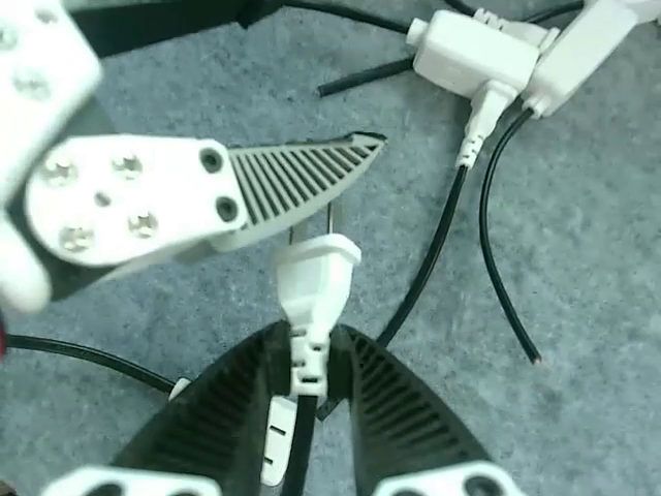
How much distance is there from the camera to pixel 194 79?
0.226m

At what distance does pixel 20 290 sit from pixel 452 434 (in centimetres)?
7.7

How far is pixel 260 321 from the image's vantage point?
209 mm

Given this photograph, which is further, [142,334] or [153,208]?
[142,334]

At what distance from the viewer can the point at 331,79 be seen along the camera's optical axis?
227 mm

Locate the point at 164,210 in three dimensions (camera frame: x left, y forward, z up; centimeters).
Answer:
(3.3, 8.6, 0.7)

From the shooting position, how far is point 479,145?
205mm

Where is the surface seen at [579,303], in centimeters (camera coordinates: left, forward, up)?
(-10.6, 20.9, -2.4)

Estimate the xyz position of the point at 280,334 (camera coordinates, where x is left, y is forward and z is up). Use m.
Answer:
(0.016, 0.116, -0.021)

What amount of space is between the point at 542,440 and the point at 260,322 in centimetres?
13.2

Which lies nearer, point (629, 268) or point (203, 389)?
point (203, 389)

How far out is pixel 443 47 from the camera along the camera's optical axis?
0.198 metres

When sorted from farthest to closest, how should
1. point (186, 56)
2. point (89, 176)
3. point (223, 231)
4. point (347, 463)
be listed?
point (186, 56) > point (347, 463) > point (223, 231) > point (89, 176)

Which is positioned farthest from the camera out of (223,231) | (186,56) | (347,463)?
(186,56)

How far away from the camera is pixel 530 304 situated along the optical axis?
209 mm

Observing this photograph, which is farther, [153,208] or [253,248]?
[253,248]

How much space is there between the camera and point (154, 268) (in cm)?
21.3

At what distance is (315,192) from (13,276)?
7.0cm

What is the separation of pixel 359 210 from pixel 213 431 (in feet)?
0.470

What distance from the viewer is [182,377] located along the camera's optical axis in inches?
8.07

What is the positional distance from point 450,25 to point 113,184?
16.9 cm

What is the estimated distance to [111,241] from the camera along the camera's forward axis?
0.256 ft

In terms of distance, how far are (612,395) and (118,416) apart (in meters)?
0.214
